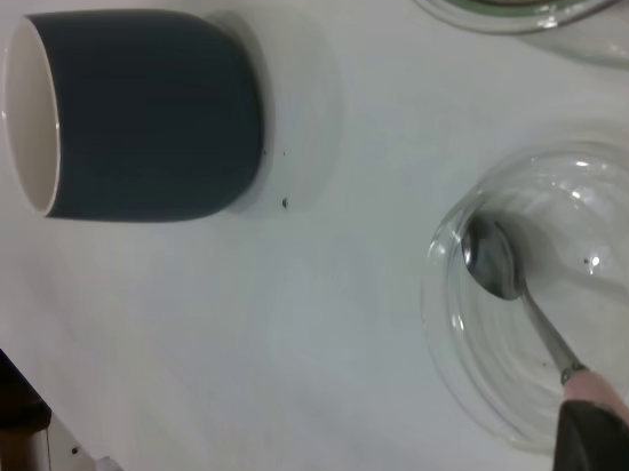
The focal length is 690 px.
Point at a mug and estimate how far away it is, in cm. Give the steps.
Position in the image: (137, 114)
Opposite edges: (134, 9), (134, 222)
Apparent span = 222 - 9 = 213 px
True span ≈ 8.9 cm
Distance = focal length · true span / apparent span = 690 · 8.9 / 213 = 28.8 cm
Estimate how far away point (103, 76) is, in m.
0.26
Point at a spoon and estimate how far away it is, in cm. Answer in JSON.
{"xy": [509, 274], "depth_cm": 21.0}
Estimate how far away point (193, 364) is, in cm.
40.6
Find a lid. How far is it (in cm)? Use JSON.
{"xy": [572, 292], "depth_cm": 20.2}
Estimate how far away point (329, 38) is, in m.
0.27
